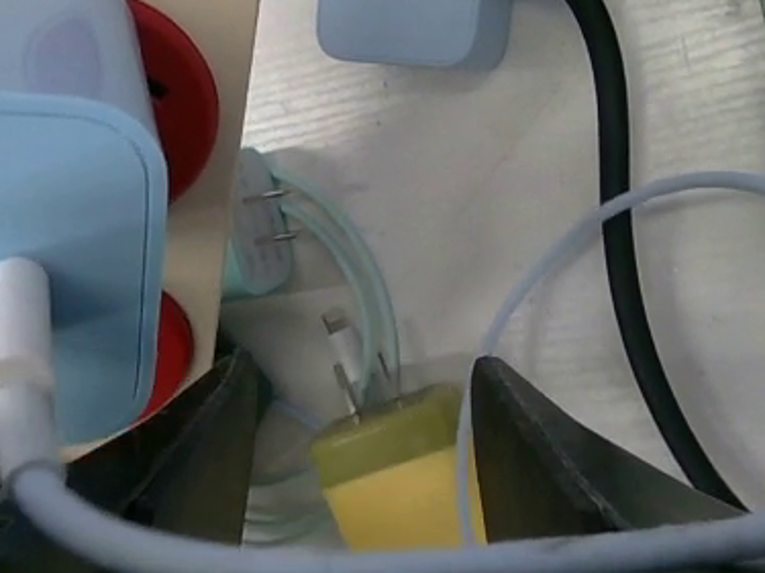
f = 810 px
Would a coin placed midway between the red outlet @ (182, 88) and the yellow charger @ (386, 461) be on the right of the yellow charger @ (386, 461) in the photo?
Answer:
no
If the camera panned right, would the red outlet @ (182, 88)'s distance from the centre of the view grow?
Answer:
yes
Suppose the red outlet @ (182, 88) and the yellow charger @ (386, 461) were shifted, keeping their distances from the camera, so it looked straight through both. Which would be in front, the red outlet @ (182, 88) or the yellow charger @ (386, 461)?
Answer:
the red outlet
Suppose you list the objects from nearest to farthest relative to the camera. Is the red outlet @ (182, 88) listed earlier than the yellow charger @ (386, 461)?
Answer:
yes
